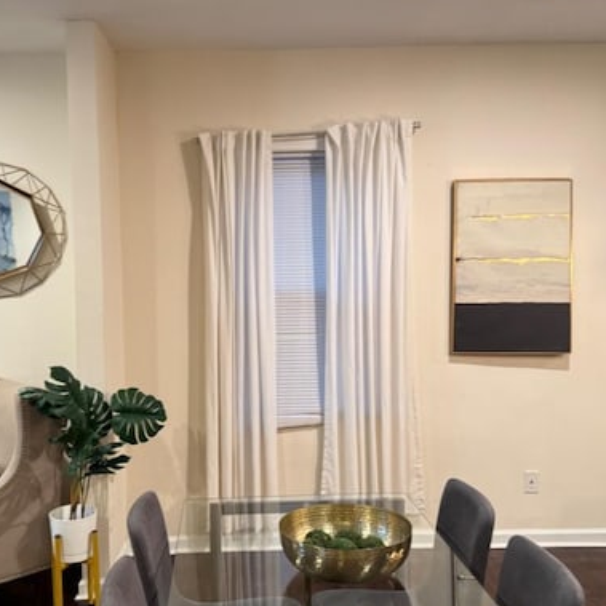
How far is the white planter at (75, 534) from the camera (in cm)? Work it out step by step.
Edge pixels: (69, 505), (69, 564)
True size ≈ 25.4 cm
Size in pixels = 564 - 505 = 59 px
Focal length ≈ 650 px
Distance = focal length * true size / size in pixels = 650 * 25.4 / 59 = 279.8 cm
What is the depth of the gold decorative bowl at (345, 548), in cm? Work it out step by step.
Edge pixels: (280, 543), (411, 543)
True size ≈ 38.3 cm
Size in pixels = 411 - 280 = 131 px
Distance = focal length * true size / size in pixels = 650 * 38.3 / 131 = 190.0 cm
